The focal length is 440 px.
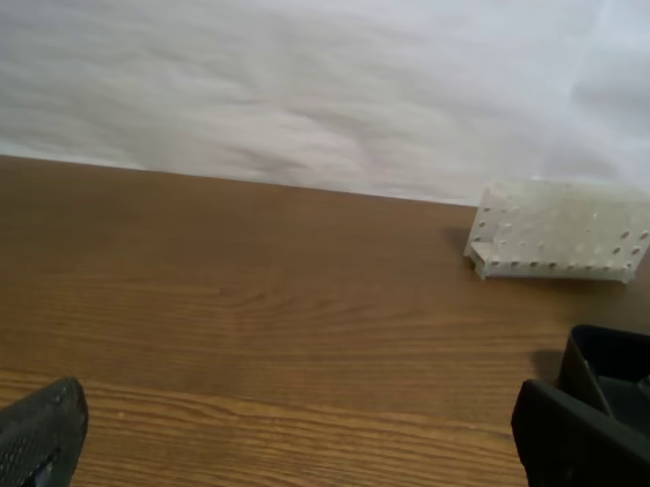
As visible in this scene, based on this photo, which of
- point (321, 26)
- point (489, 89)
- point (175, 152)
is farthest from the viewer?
point (175, 152)

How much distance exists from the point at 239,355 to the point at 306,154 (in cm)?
34.5

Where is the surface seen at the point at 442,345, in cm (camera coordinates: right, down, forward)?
(9.9, 8.7, 37.8)

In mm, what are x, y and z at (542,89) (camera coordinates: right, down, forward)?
(272, -193, 566)

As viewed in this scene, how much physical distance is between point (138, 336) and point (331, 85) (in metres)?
0.386

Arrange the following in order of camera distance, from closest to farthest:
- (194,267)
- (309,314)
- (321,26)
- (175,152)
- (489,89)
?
(309,314) < (194,267) < (321,26) < (489,89) < (175,152)

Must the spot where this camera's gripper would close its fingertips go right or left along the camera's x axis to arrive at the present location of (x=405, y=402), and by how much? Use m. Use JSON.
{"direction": "right", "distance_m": 0.064}

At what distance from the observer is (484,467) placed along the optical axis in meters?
0.281

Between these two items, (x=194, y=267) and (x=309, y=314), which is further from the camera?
(x=194, y=267)

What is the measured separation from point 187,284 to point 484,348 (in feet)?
0.886

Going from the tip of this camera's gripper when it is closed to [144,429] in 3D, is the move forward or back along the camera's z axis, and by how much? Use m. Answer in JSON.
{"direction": "forward", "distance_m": 0.174}

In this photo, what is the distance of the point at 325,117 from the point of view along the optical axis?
582 millimetres

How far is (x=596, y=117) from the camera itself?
0.582m

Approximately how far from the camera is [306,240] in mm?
504

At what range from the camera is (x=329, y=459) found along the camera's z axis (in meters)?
0.272

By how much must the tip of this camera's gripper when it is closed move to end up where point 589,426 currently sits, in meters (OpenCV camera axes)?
(0.050, -0.005, -0.021)

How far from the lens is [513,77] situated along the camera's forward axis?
1.831 ft

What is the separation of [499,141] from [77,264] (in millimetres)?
530

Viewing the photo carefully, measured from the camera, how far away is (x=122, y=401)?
0.286 m

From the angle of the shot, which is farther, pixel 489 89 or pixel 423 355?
pixel 489 89

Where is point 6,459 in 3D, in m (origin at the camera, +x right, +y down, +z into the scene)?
(-0.055, 0.037, 0.071)

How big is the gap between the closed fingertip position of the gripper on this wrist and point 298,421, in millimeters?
214

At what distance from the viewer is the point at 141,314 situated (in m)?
0.361

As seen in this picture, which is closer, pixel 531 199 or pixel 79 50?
pixel 531 199

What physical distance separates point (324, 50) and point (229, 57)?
0.119m

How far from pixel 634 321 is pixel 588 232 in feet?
0.314

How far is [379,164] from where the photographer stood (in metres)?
0.614
